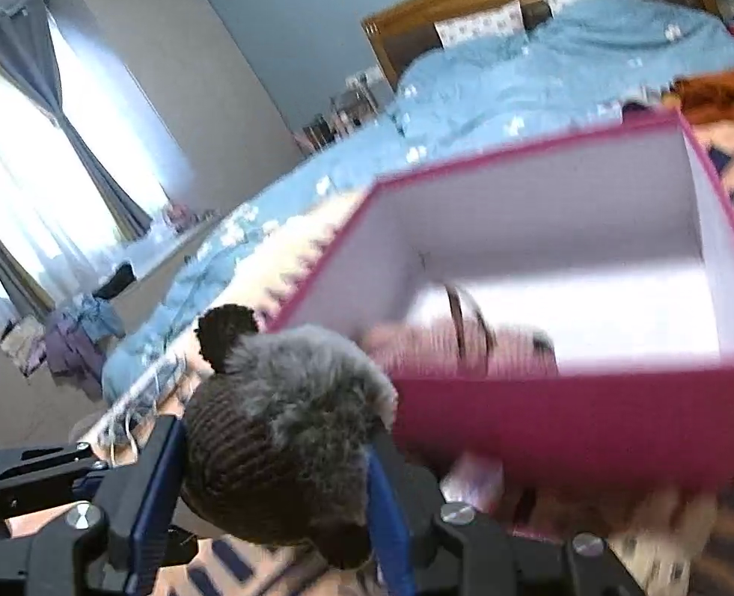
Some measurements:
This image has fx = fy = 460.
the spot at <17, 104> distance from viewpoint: 1.8 metres
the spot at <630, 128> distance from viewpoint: 0.3 metres
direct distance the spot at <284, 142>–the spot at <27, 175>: 1.6 metres
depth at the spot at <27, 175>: 1.9 metres
